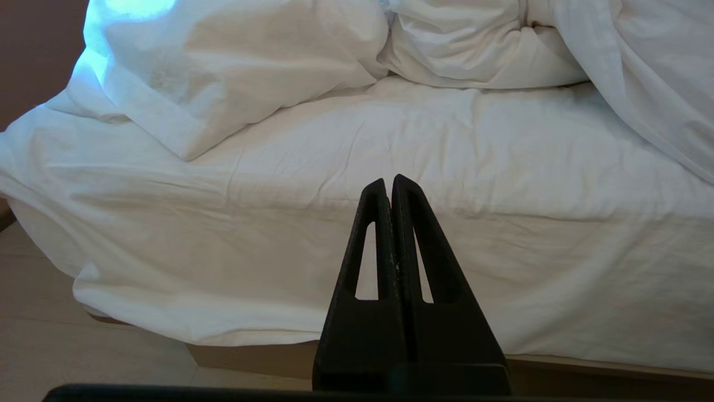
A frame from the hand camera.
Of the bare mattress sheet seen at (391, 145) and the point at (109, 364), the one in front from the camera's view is the bare mattress sheet seen at (391, 145).
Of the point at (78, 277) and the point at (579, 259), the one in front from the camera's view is the point at (579, 259).
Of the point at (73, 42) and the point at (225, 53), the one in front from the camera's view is the point at (225, 53).
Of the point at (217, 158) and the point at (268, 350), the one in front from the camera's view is the point at (217, 158).
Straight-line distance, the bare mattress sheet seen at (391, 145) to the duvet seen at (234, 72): 205 mm.
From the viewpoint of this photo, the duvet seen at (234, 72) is 432 mm away.
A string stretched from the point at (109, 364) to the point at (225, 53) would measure 791 mm.
